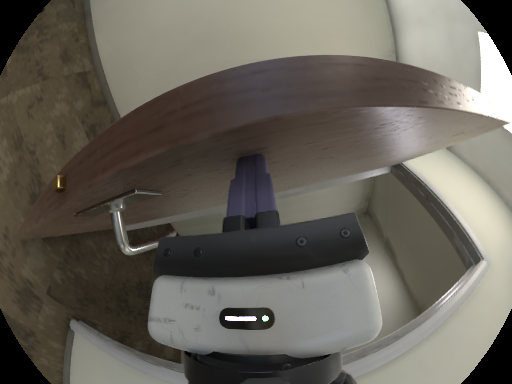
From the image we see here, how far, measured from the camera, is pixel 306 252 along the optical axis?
57 millimetres

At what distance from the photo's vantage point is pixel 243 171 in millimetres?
105

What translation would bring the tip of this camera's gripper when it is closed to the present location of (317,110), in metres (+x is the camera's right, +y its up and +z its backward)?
(0.029, 0.024, 0.062)

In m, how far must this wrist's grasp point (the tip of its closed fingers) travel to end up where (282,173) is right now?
0.116

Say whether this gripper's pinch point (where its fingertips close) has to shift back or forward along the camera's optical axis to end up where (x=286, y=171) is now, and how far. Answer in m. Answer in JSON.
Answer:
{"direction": "forward", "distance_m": 0.098}

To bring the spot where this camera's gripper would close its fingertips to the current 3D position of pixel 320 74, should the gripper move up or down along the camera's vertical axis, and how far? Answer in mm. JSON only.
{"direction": "up", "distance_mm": 48}

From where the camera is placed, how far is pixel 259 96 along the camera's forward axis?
7.2cm

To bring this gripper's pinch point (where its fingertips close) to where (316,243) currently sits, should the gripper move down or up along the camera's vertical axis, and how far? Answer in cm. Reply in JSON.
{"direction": "down", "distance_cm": 3.3}

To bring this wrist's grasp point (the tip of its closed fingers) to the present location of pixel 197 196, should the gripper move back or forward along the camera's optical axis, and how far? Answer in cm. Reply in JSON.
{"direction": "forward", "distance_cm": 15.1}

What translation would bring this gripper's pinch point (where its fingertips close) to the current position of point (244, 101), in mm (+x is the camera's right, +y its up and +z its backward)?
(-5, 29, 58)

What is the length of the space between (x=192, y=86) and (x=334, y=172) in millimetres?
410

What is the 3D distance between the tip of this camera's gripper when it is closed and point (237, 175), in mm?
29

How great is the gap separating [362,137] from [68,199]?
10.69 inches

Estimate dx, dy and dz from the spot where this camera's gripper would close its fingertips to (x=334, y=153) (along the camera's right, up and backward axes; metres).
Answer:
(0.087, 0.029, -0.040)

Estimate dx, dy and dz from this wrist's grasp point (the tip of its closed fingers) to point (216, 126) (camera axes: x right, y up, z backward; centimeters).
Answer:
(-1.8, 1.6, 5.8)

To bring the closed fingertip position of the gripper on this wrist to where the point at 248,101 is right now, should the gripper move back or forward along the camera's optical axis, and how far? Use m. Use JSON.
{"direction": "back", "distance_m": 0.059}

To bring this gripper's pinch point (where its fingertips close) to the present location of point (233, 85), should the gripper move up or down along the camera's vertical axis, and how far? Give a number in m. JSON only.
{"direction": "up", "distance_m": 0.040}

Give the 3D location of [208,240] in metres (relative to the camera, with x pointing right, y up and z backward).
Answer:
(-0.021, -0.021, -0.070)

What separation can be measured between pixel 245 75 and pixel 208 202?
431mm

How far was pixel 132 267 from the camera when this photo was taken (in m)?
1.021
